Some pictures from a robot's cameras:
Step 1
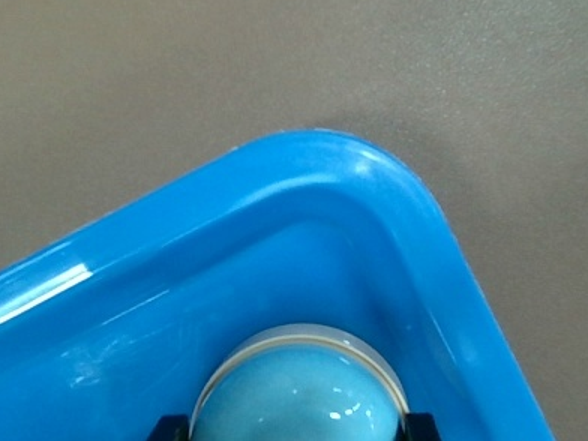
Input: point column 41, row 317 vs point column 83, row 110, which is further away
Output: Point column 83, row 110
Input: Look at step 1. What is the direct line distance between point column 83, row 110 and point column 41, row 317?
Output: ~63 millimeters
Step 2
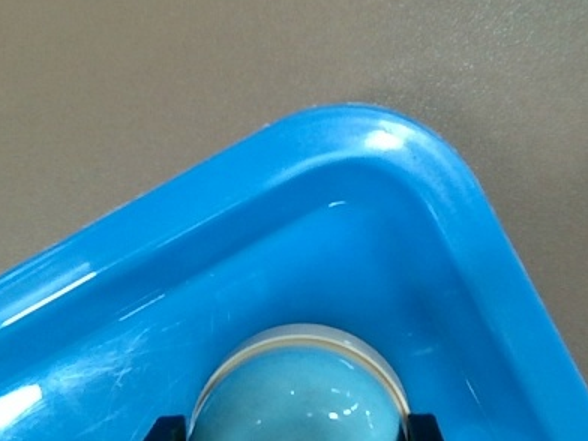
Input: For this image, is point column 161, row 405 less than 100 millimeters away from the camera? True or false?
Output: False
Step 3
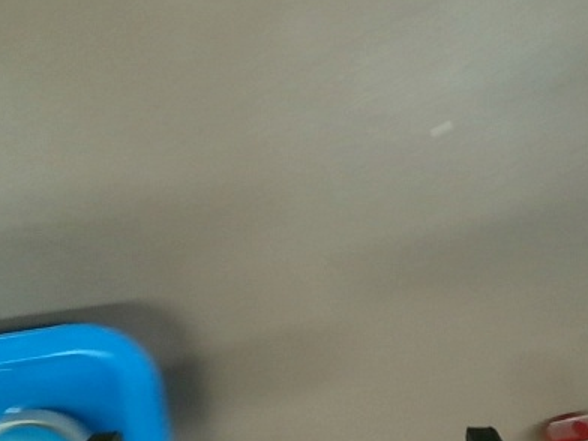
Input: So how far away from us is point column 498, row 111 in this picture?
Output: ~305 millimeters
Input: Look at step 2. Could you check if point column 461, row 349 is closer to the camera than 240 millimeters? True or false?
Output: True
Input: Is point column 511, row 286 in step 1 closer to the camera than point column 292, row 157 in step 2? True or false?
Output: False
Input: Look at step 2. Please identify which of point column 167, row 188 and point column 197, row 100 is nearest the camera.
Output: Point column 167, row 188
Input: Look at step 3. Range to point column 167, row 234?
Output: ~299 millimeters
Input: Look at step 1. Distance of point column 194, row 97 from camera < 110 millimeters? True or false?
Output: False
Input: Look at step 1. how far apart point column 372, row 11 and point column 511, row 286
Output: ~92 millimeters
